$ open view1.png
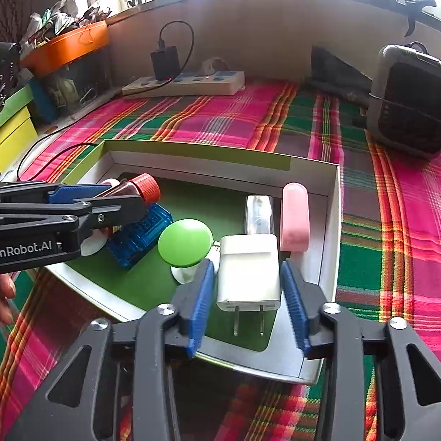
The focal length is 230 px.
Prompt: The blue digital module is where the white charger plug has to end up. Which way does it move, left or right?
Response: left

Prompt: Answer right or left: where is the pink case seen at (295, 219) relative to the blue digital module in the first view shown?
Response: right

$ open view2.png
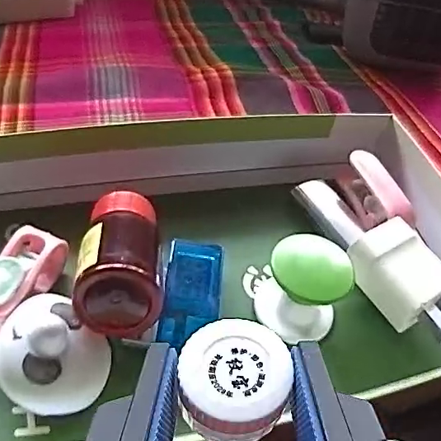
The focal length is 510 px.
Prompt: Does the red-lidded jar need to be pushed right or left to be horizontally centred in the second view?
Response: right

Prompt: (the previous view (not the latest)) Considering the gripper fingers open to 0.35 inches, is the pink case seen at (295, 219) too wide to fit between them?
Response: yep

